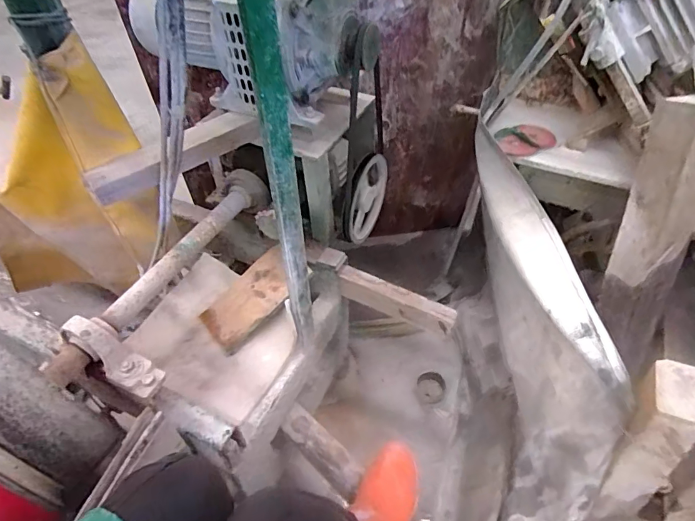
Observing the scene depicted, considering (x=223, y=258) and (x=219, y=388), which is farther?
(x=223, y=258)

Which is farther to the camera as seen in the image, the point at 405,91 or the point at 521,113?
the point at 405,91

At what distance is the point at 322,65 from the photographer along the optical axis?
0.77m

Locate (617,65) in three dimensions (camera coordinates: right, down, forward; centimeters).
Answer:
(44.8, -32.3, 71.8)

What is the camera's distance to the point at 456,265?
1.56 m

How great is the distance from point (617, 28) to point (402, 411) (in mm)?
1032

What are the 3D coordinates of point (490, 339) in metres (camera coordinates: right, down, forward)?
(0.417, 0.231, 1.265)

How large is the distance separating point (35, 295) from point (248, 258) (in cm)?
100.2

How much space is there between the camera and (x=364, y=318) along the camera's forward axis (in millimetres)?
1462

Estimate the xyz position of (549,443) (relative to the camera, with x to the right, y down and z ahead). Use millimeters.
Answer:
(328, 296, 702)

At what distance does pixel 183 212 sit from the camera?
1.06m

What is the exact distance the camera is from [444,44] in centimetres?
115.6

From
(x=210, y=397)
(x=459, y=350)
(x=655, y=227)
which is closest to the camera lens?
(x=655, y=227)

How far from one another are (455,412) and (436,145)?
0.84m

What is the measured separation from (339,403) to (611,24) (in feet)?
3.58

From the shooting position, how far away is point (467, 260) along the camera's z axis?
1.56 meters

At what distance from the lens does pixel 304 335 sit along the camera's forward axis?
87.8 centimetres

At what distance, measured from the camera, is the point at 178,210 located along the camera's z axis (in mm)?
1064

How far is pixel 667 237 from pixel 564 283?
205 mm

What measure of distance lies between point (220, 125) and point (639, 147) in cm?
77.5

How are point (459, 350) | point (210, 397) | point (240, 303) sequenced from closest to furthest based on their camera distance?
point (210, 397) → point (240, 303) → point (459, 350)

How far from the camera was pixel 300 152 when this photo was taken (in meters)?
0.83

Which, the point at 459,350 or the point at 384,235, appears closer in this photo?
the point at 459,350
